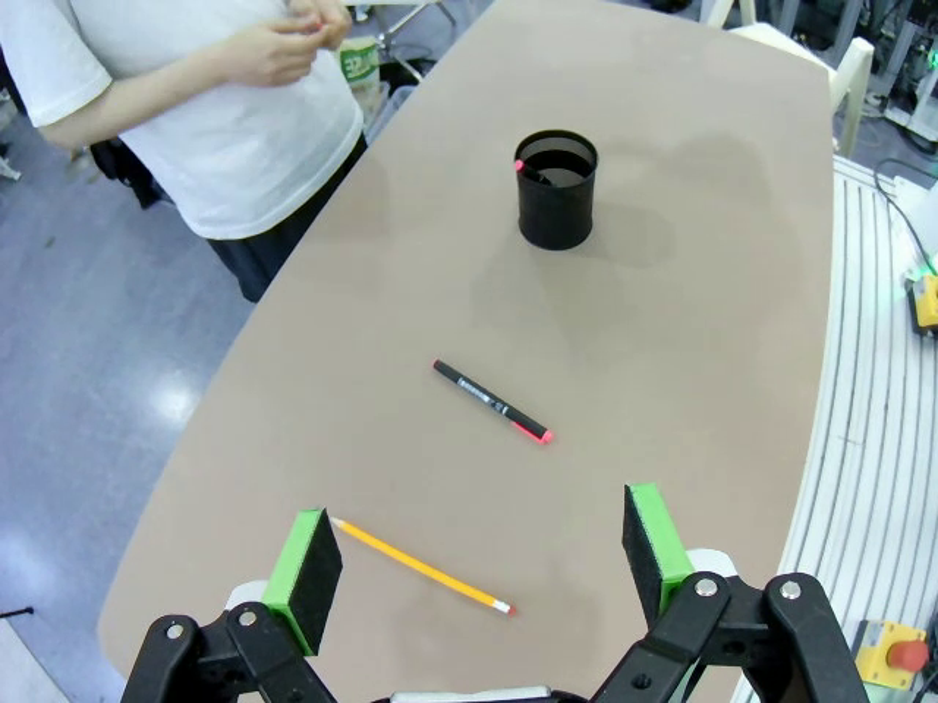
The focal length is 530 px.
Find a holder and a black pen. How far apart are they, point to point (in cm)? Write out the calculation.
Holder: pixel (557, 192), depth ~ 48.2 cm
Black pen: pixel (491, 403), depth ~ 49.0 cm
Gap in the image plane ~ 20.9 cm
Depth gap = 49.0 - 48.2 = 0.8 cm
Total distance = sqrt(gap in the image plane**2 + depth gap**2) = sqrt(20.9**2 + 0.8**2) = 20.9 cm
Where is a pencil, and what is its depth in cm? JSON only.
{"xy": [421, 566], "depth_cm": 43.6}
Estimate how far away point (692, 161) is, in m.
0.59
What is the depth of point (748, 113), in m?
0.62
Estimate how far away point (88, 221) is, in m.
2.18
